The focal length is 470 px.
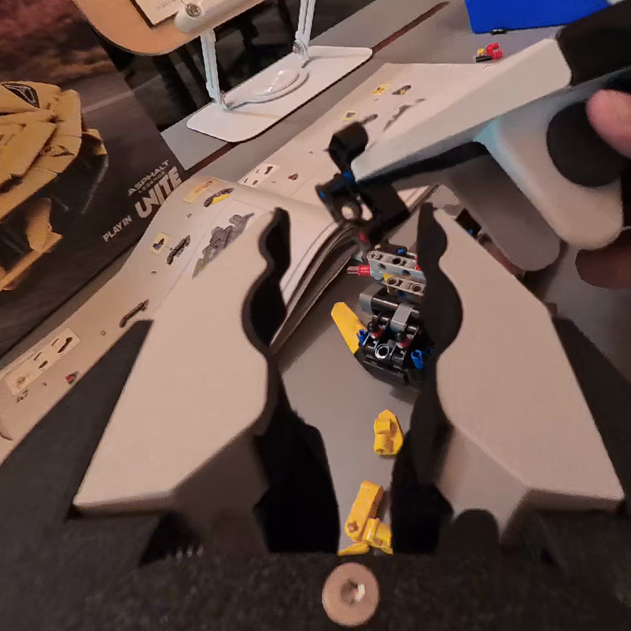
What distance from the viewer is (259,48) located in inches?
99.19

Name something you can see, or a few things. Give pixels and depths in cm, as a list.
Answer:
- partly built lego chassis [390, 321]: 22.5 cm

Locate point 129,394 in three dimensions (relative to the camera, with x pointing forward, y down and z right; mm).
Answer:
(83, 12, -30)

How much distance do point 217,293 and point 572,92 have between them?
0.369 ft

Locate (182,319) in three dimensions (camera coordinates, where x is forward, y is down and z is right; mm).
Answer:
(97, 0, -26)

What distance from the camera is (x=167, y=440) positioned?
75 mm

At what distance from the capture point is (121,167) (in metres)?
0.414

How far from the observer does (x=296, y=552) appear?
202 mm

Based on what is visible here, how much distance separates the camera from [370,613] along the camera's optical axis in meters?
0.055

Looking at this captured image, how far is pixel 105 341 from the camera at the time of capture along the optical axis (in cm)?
35.6

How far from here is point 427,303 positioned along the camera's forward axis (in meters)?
0.111

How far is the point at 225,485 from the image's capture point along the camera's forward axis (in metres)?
0.070

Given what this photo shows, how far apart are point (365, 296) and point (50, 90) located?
0.305m

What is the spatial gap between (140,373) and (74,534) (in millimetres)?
27
